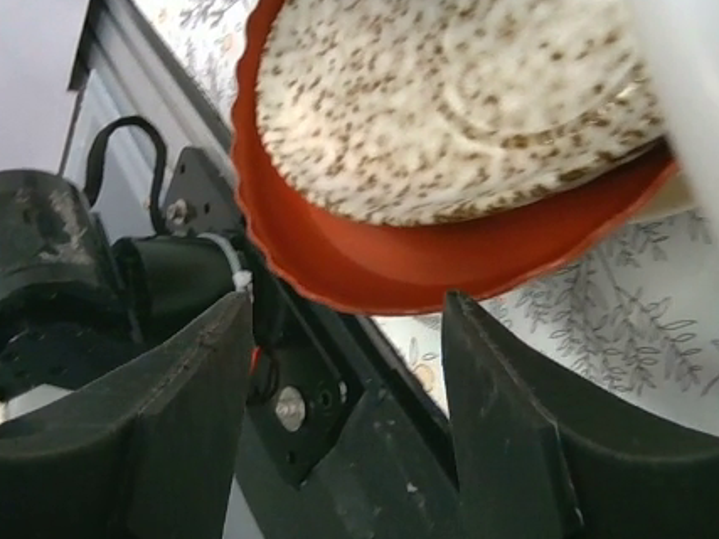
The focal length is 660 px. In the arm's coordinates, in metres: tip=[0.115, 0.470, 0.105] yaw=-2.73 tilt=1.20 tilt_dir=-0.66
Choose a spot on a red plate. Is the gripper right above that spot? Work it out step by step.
Red plate: pixel (349, 266)
Spot straight below the gripper: (566, 303)
Offset right in the image ≈ -0.040 m
Offset up in the image ≈ 0.011 m
Image right, in the arm's axes = (cos(yaw), sin(yaw)) = (cos(-2.73), sin(-2.73)) = (-0.916, -0.400)
Image up, in the arm's axes = (-sin(yaw), cos(yaw)) = (0.400, -0.916)
Move = offset right × image right + offset up × image up = -0.040 × (-0.916, -0.400) + 0.011 × (0.400, -0.916) = (0.041, 0.006) m
Goal = tip + move = (0.115, 0.470) + (0.041, 0.006) = (0.156, 0.476) m
Length of the move = √(0.041² + 0.006²) = 0.041 m
Lined up (within 0.02 m)? 0.041 ≥ 0.02, so no
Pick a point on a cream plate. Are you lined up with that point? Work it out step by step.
Cream plate: pixel (450, 74)
Spot straight below the gripper: (566, 303)
Offset right in the image ≈ -0.004 m
Offset up in the image ≈ 0.063 m
Image right, in the arm's axes = (cos(yaw), sin(yaw)) = (cos(-2.73), sin(-2.73)) = (-0.916, -0.400)
Image up, in the arm's axes = (-sin(yaw), cos(yaw)) = (0.400, -0.916)
Move = offset right × image right + offset up × image up = -0.004 × (-0.916, -0.400) + 0.063 × (0.400, -0.916) = (0.029, -0.056) m
Goal = tip + move = (0.115, 0.470) + (0.029, -0.056) = (0.144, 0.414) m
Length of the move = √(0.029² + (-0.056)²) = 0.063 m
Lined up (within 0.02 m)? 0.063 ≥ 0.02, so no
